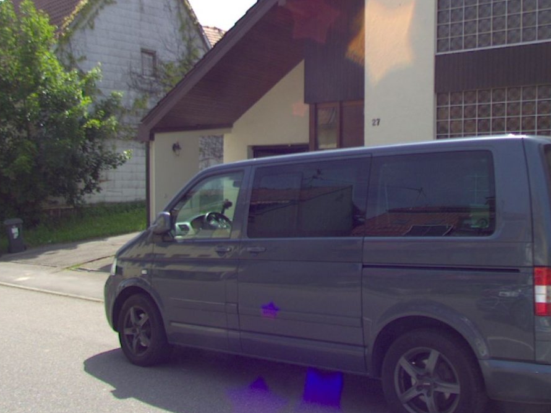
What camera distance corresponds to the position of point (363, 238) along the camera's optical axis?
4.30 m

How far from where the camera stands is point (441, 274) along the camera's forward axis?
392 cm

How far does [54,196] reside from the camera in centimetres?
1927

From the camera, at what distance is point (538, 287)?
3540 millimetres

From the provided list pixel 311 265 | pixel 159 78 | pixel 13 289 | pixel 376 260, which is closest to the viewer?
pixel 376 260

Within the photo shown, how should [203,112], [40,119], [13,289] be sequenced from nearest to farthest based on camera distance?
[13,289]
[203,112]
[40,119]

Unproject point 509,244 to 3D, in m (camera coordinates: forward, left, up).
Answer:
(3.67, -1.40, -0.22)

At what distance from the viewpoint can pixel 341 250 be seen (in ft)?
14.4

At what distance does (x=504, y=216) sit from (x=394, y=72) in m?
8.29

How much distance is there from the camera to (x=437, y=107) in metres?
11.3

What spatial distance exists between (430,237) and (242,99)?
12.4m

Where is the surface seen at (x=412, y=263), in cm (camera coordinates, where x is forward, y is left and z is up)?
(406, -90, -37)

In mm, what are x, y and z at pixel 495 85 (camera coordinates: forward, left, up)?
(10642, -3818, 2048)

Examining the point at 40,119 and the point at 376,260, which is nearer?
the point at 376,260

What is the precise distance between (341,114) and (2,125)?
1010 centimetres

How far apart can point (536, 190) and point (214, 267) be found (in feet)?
8.68

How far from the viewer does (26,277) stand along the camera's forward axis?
13092 mm

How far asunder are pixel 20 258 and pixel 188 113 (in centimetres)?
600

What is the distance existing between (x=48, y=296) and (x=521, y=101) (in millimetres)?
8723

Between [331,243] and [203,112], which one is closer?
[331,243]

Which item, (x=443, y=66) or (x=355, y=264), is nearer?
(x=355, y=264)

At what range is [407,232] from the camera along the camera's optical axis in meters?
4.10

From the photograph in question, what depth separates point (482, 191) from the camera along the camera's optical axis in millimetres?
3748
